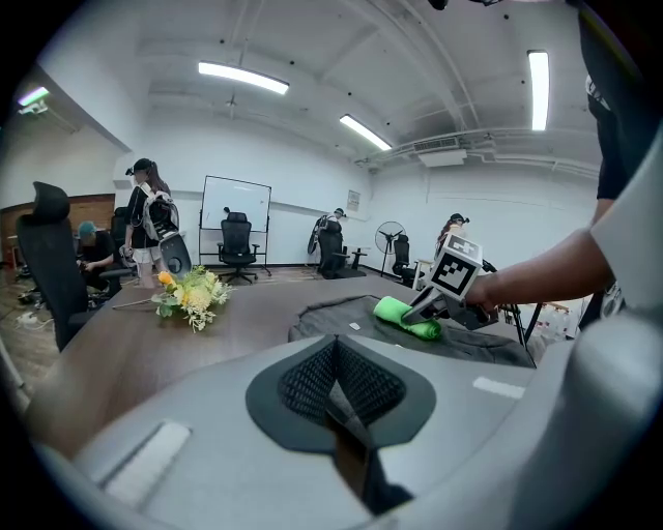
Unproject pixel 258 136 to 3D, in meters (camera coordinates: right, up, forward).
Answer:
(-1.416, 2.363, 2.335)

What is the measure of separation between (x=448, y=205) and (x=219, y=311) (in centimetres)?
388.4

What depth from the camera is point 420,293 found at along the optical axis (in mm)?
327

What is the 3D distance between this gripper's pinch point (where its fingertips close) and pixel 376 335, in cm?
23.4

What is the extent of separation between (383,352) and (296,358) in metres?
0.05

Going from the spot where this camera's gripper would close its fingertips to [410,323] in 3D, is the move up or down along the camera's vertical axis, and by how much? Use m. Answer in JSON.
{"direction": "down", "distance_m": 0.079}

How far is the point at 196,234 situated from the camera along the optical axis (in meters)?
2.14

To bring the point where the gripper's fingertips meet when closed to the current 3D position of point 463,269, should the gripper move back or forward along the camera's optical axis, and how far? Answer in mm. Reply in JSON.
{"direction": "forward", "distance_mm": 74}

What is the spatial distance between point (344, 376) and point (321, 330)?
0.22 meters

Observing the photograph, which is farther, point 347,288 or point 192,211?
point 192,211

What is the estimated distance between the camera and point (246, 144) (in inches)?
88.87

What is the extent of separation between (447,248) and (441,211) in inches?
142.31

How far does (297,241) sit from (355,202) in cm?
193.0

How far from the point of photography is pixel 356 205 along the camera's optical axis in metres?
4.09

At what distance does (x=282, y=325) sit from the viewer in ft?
1.12

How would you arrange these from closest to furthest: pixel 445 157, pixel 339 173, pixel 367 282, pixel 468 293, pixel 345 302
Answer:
pixel 468 293
pixel 345 302
pixel 367 282
pixel 445 157
pixel 339 173

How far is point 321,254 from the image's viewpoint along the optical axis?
2.11m

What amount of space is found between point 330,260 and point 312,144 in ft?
9.22

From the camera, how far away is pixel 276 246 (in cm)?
309.9

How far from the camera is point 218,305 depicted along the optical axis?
36.2cm

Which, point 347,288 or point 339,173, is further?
point 339,173

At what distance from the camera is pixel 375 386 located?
64mm

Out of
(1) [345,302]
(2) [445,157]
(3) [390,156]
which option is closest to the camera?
(1) [345,302]

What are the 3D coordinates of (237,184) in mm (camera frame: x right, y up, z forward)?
(-1629, 1296, 2279)

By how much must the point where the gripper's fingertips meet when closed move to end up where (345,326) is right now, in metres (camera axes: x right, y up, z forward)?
(0.019, -0.091, 0.215)

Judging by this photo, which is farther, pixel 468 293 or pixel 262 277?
pixel 262 277

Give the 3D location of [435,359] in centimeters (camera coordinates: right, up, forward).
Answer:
(5.1, -5.0, 6.3)
